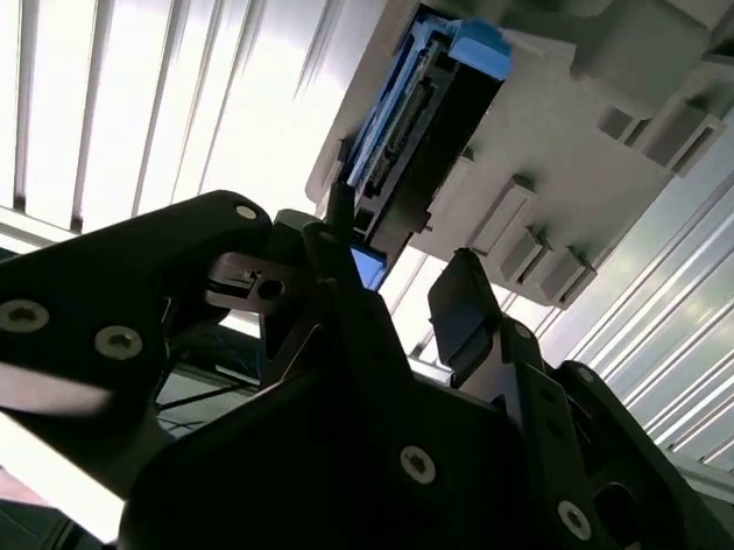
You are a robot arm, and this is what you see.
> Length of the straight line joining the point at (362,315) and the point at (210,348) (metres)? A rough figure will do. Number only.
1.31
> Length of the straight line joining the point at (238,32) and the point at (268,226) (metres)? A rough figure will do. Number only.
0.21
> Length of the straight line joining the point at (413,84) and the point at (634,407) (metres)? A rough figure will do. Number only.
0.40
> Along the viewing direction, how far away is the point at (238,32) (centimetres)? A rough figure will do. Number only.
26
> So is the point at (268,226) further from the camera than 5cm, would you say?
Yep.
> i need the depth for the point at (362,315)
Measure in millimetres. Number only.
90
